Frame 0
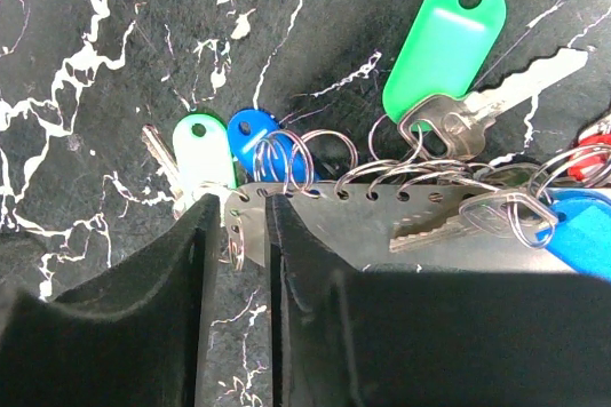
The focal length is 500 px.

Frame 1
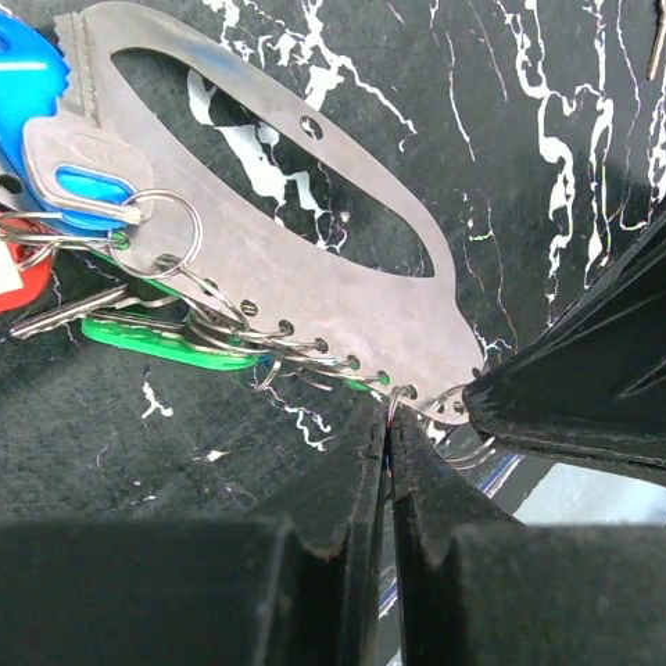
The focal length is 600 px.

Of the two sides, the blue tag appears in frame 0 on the right.
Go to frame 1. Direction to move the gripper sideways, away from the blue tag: right.
